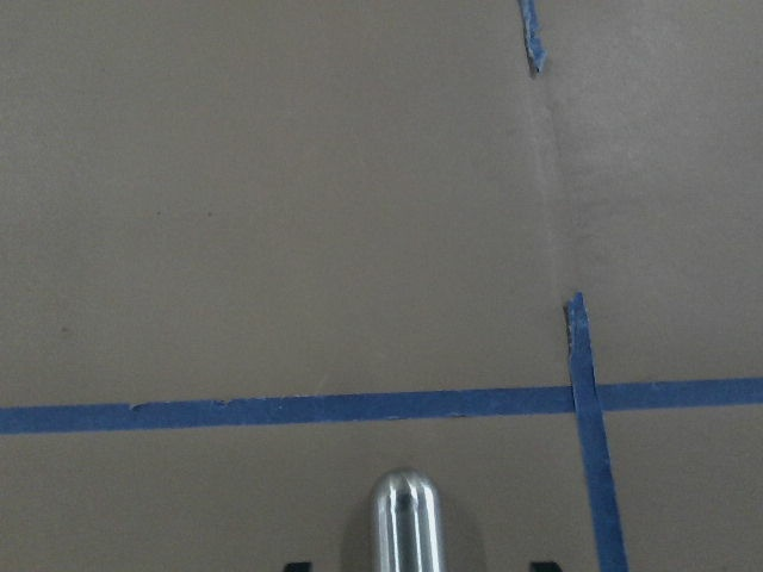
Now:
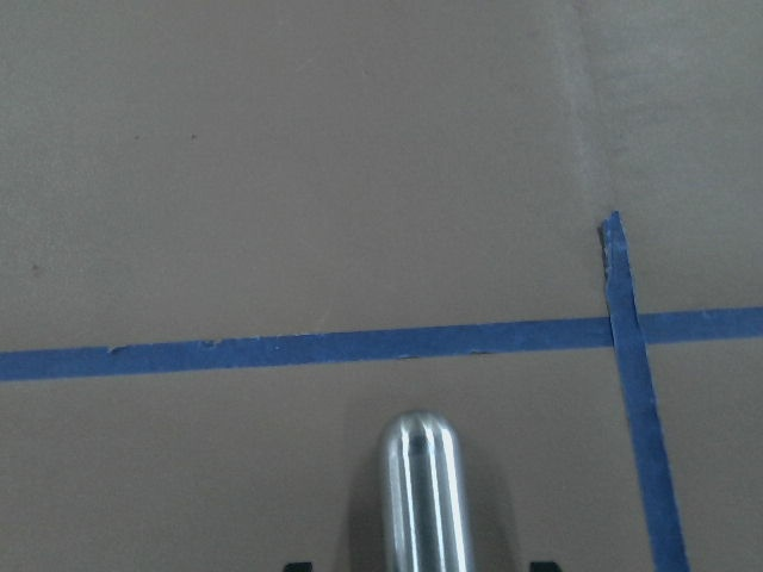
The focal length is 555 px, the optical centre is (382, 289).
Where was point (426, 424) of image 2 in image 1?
[411, 484]
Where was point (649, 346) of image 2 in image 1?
[605, 413]
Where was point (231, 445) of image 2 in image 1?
[239, 495]
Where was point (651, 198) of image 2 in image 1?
[610, 281]
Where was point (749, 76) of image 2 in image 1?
[697, 175]
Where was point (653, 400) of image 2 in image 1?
[608, 462]
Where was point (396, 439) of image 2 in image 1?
[385, 496]
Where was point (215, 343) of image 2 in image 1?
[225, 403]
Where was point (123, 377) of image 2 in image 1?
[142, 431]
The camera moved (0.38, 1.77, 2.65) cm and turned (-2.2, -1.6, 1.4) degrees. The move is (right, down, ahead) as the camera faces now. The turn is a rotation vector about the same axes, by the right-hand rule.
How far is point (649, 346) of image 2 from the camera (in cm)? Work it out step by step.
Match in image 1: (605, 413)
Lens distortion: small
Corrected for the turn = (605, 413) rotated by (2.2, 1.6, -1.4) degrees = (624, 386)
Shift in y = 386 - 346 = 40 px
Pixels from centre = 386 - 289 = 97 px
Depth = (focal length * move down - pixels from centre * move ahead) / shift = (555 * 1.77 - 97 * 2.65) / 40 = (982.35 - 257.05) / 40 = 725.3 / 40 = 18.1 cm
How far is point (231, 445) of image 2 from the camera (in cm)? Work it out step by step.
Match in image 1: (239, 495)
Lens distortion: small
Corrected for the turn = (239, 495) rotated by (2.2, 1.6, -1.4) degrees = (262, 473)
Shift in x = 262 - 231 = 31 px
Pixels from centre = 262 - 382 = -120 px
Depth = (focal length * move right - pixels from centre * move ahead) / shift = (555 * 0.38 - (-120) * 2.65) / 31 = (210.9 - (-318)) / 31 = 528.9 / 31 = 17.1 cm
